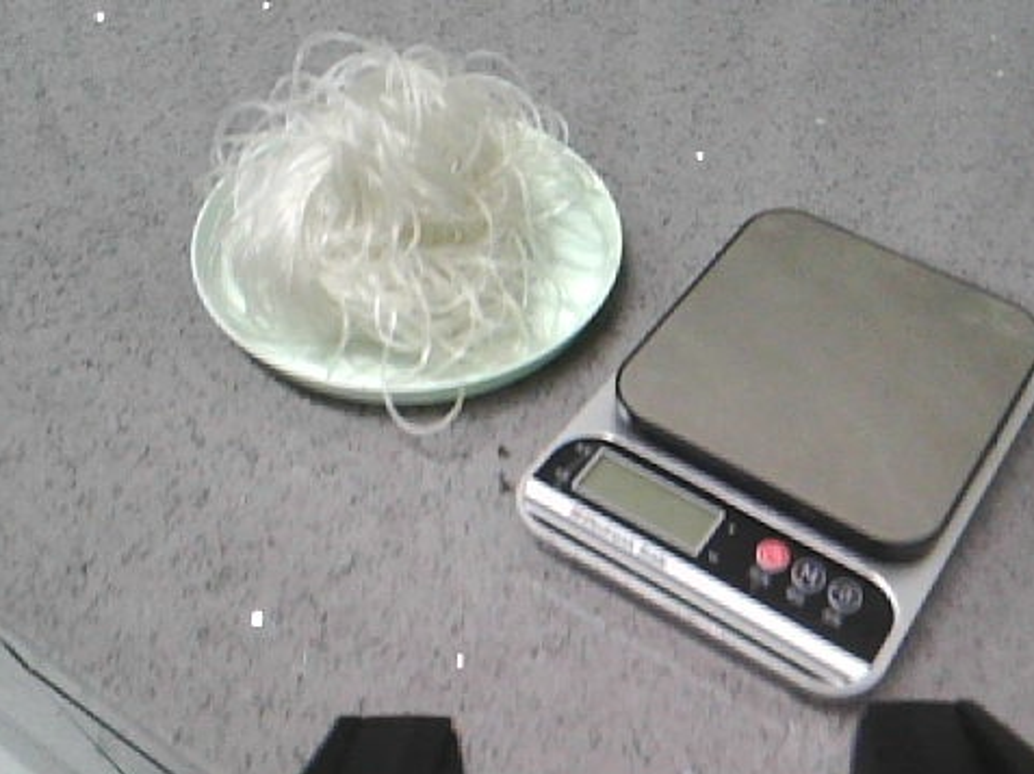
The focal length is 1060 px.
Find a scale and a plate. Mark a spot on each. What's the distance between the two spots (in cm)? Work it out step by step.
Scale: at (777, 475), depth ≈ 38.6 cm
Plate: at (584, 233), depth ≈ 48.6 cm
Offset across the image ≈ 13.5 cm
Depth offset = 48.6 - 38.6 = 10.0 cm
Distance = √(offset across the image² + depth offset²) = √(13.5² + 10.0²) = 16.8 cm
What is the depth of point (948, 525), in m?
0.393
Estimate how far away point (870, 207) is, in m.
0.534
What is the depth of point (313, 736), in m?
0.354
